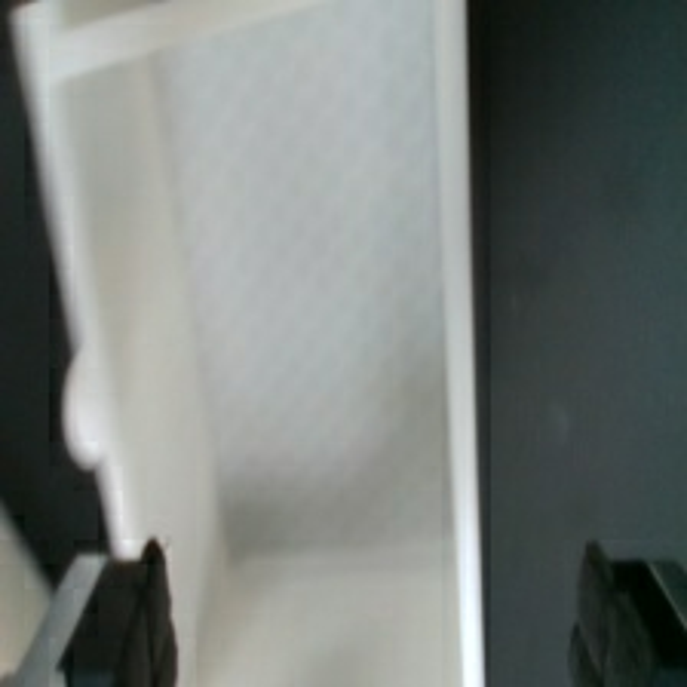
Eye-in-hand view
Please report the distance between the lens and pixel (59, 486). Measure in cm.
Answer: 17.3 cm
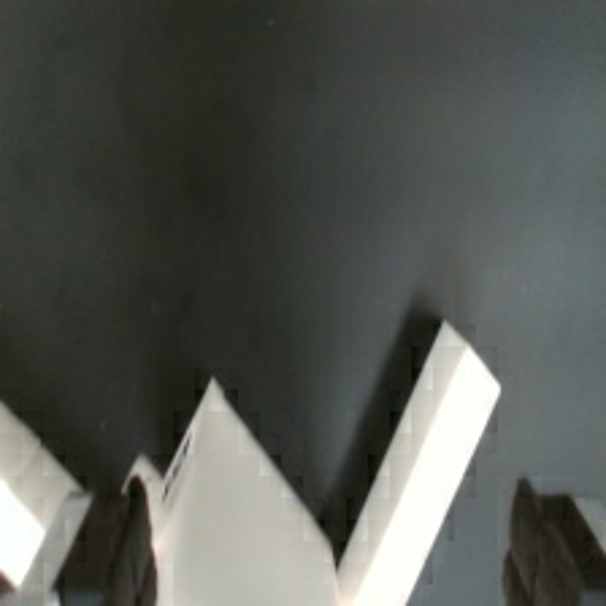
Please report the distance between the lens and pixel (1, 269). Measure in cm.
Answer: 21.0 cm
